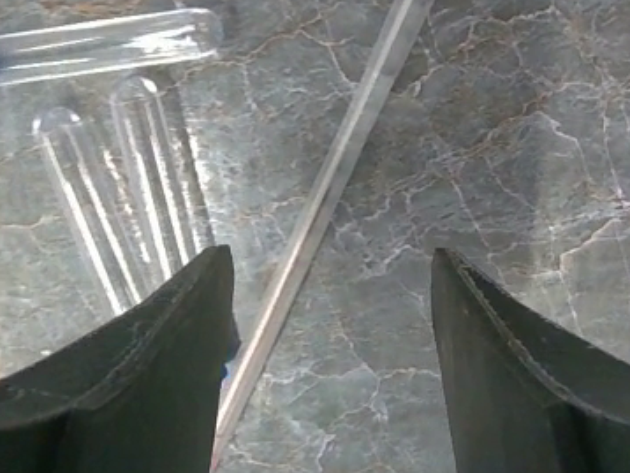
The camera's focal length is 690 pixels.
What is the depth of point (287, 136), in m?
0.179
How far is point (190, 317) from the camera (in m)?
0.105
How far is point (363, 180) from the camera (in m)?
0.179
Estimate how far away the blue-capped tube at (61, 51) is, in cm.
17.6
